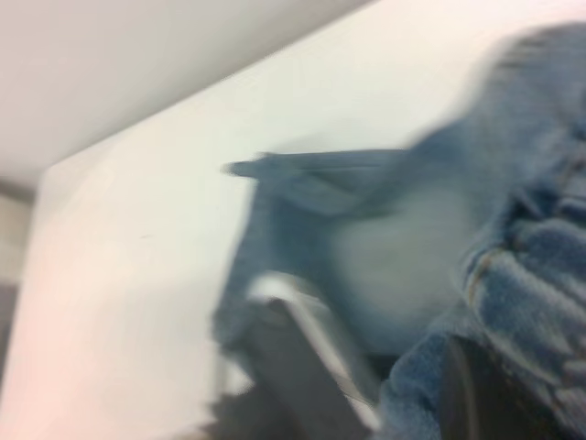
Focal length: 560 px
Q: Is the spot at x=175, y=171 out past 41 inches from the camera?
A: no
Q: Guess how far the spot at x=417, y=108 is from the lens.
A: about 42.0 centimeters
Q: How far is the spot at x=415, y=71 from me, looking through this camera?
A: about 43.3 centimeters
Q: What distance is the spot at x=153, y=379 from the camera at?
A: about 55.6 centimeters
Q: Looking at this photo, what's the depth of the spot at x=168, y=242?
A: about 60.6 centimeters
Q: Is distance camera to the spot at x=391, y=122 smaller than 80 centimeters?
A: yes
